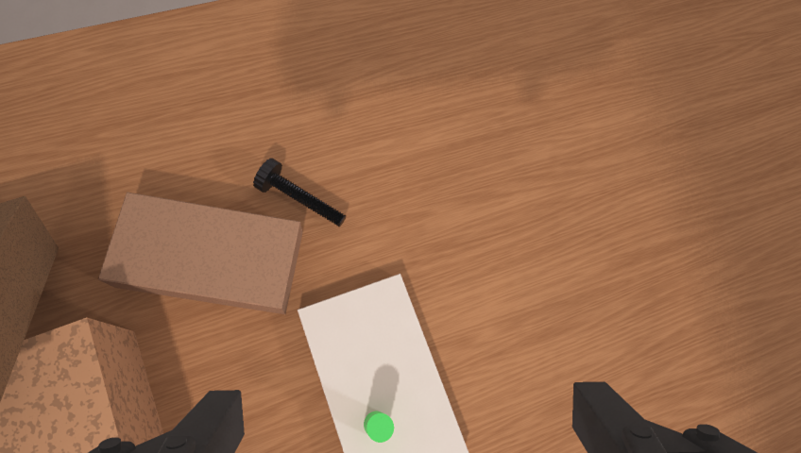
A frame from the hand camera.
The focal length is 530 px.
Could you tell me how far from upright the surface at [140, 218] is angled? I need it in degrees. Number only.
90

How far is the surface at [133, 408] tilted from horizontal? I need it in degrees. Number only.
90

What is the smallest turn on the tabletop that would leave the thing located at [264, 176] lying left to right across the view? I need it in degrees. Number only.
31

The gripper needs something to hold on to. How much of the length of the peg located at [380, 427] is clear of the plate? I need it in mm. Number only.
33

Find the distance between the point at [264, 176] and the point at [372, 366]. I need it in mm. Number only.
144

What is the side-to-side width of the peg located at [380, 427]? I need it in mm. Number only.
15

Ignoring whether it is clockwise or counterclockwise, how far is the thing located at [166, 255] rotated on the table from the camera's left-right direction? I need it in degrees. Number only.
8

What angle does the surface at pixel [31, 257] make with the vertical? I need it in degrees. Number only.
0

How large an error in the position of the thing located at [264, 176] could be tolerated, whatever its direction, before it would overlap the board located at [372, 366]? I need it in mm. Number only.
45

